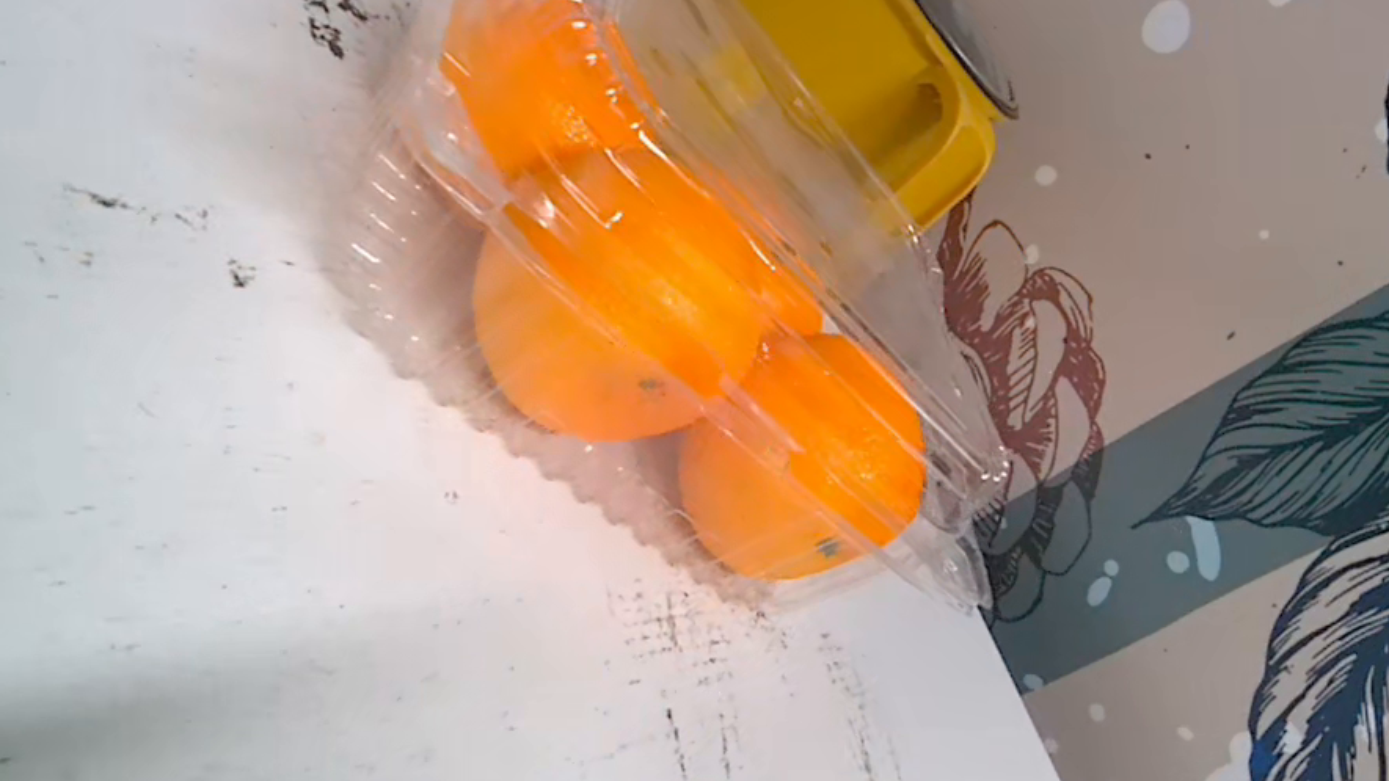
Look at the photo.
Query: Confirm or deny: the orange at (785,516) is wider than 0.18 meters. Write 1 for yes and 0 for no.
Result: 0
